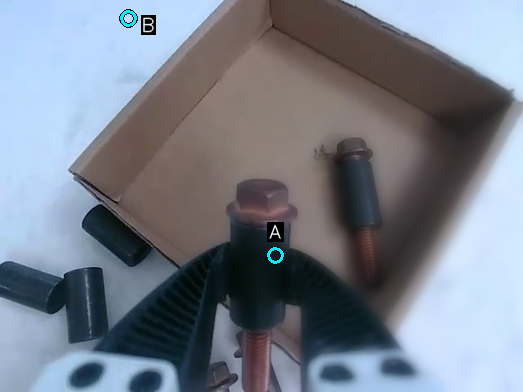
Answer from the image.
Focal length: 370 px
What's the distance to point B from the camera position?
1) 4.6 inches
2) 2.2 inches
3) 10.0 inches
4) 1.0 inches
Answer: 3)
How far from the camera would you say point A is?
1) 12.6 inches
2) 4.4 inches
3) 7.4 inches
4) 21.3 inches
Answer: 2)
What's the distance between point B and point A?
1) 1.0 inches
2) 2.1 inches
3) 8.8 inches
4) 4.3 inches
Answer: 3)
